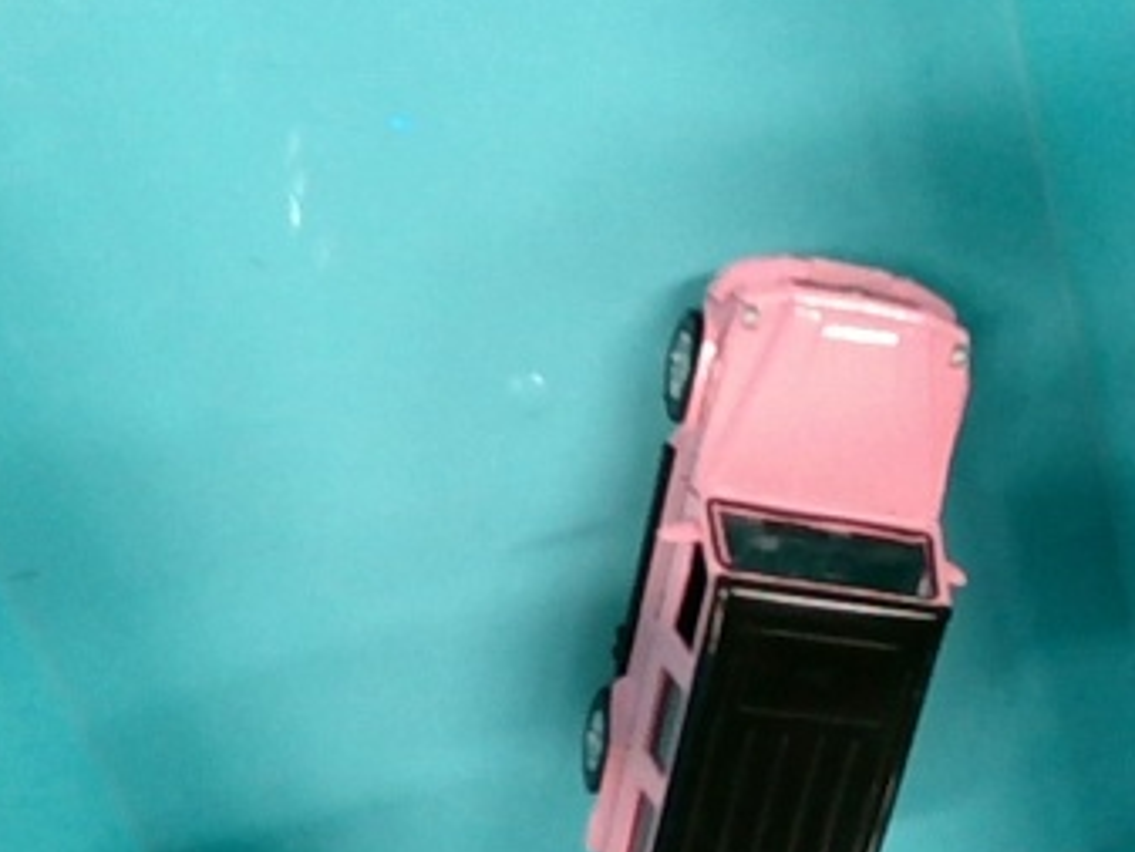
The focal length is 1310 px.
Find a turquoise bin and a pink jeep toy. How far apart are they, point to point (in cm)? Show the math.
Turquoise bin: pixel (102, 294), depth ≈ 23.3 cm
Pink jeep toy: pixel (789, 607), depth ≈ 22.2 cm
Gap across the image ≈ 13.4 cm
Depth gap = 23.3 − 22.2 = 1.1 cm
Straight-line distance = √(gap across the image² + depth gap²) = √(13.4² + 1.1²) = 13.4 cm
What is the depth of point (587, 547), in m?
0.26
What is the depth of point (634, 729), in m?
0.25
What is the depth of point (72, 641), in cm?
25.2
